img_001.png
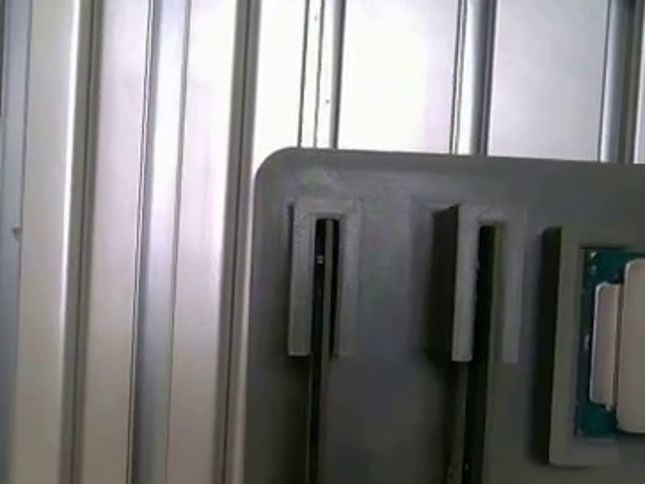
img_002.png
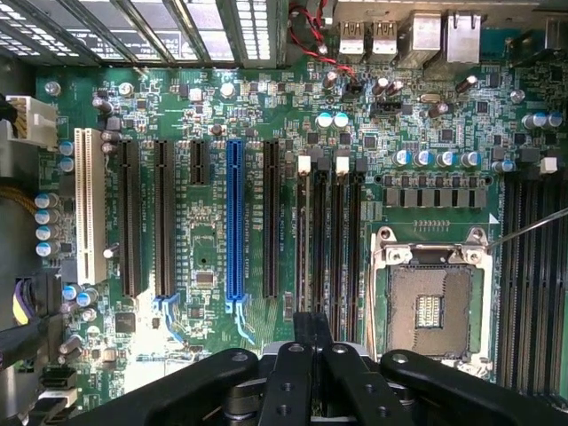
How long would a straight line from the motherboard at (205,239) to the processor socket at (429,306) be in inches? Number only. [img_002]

5.5

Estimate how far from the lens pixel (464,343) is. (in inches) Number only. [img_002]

8.3

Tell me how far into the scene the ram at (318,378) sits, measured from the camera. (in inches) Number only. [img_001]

6.4

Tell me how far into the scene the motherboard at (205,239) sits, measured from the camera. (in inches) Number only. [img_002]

8.1

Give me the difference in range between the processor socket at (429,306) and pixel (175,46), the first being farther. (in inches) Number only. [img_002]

1.2

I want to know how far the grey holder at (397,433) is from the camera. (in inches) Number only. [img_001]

6.9

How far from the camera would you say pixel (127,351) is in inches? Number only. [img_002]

8.2

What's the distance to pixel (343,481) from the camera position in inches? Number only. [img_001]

6.8

